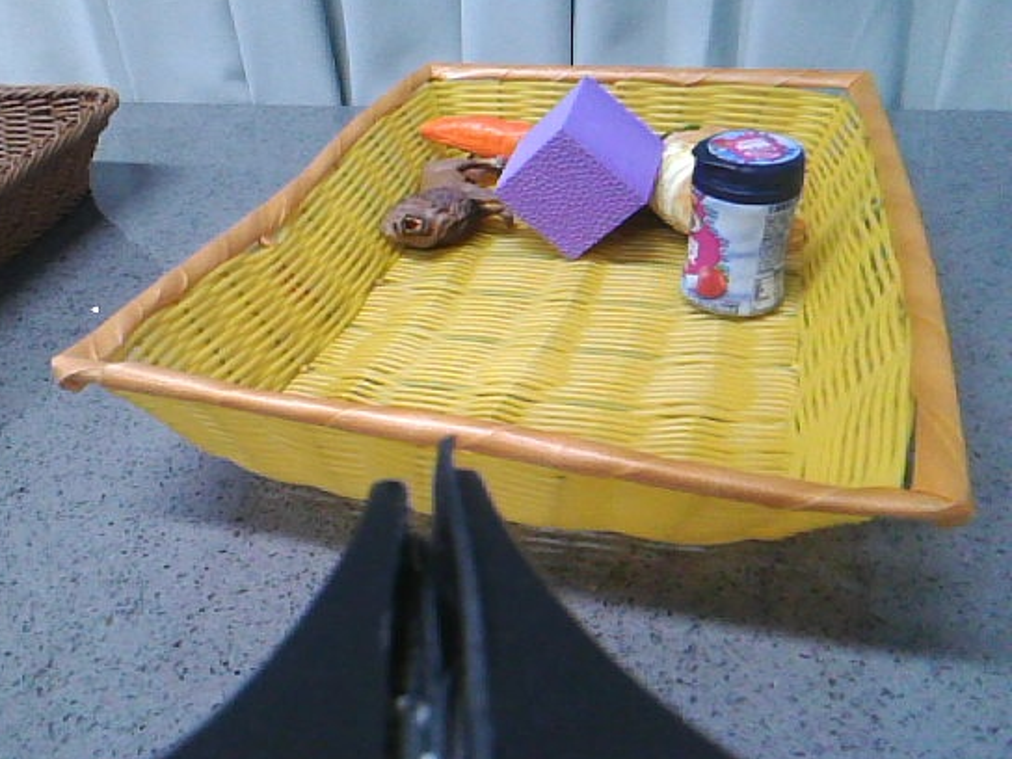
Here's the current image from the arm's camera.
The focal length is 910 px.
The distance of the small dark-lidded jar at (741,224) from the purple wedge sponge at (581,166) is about 8.6cm.
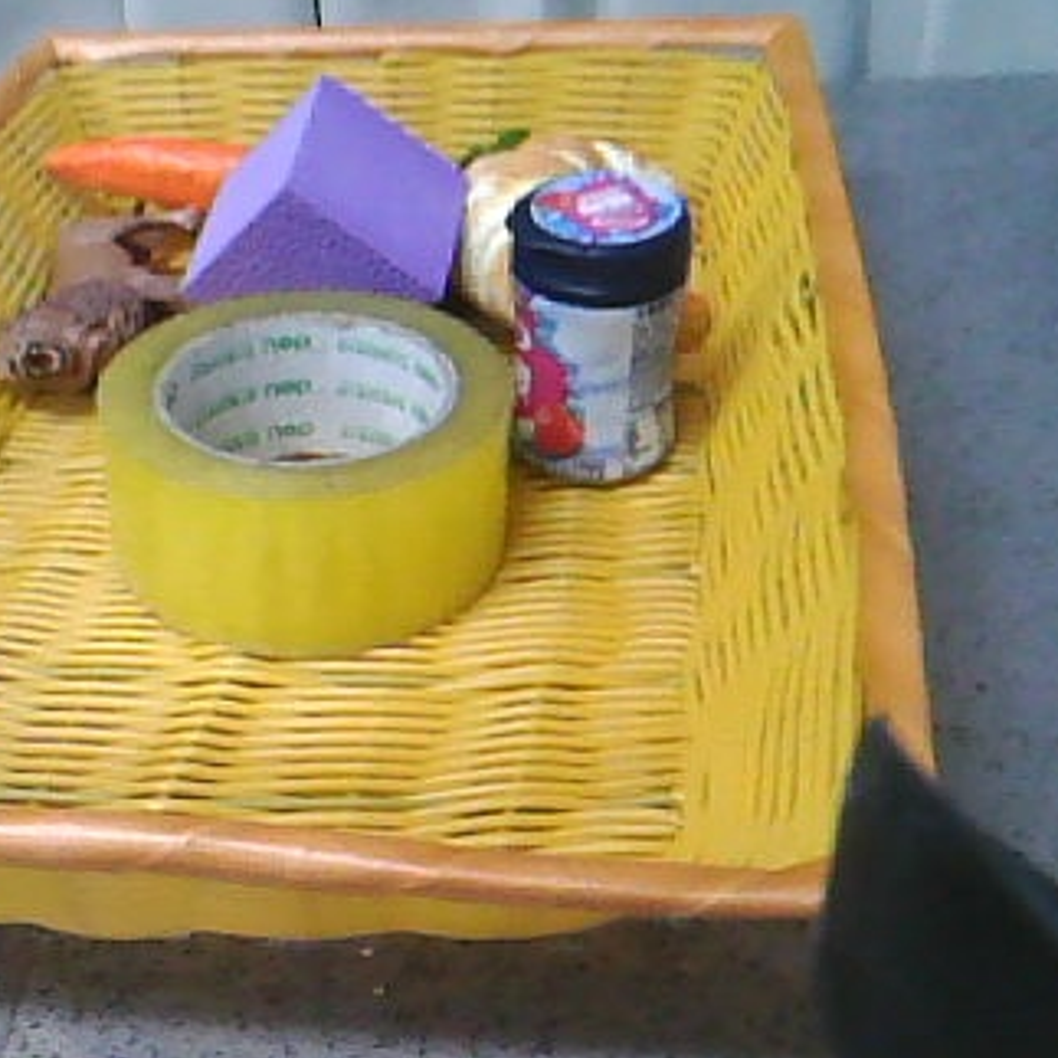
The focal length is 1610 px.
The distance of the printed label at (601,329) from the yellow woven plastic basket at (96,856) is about 21.4cm.
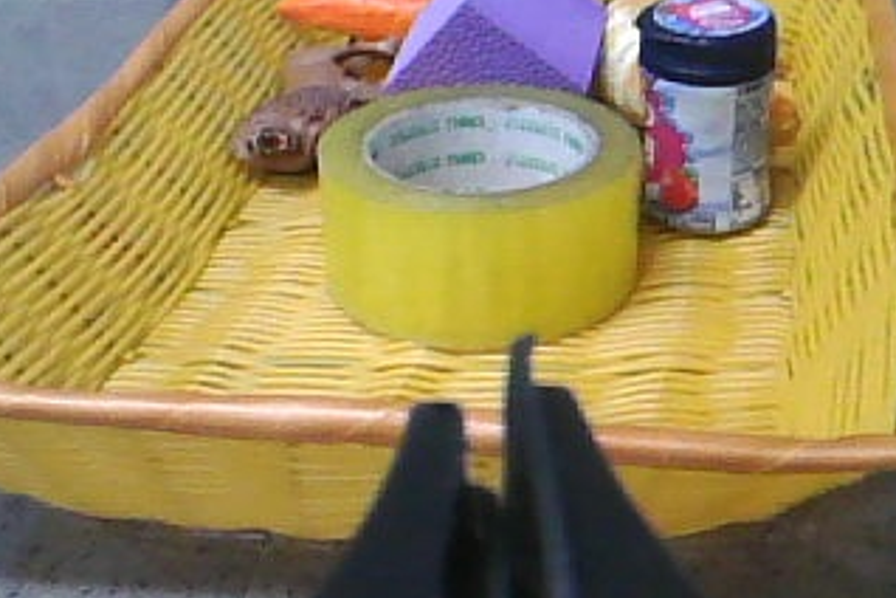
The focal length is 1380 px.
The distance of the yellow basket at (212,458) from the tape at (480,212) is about 12.2cm.
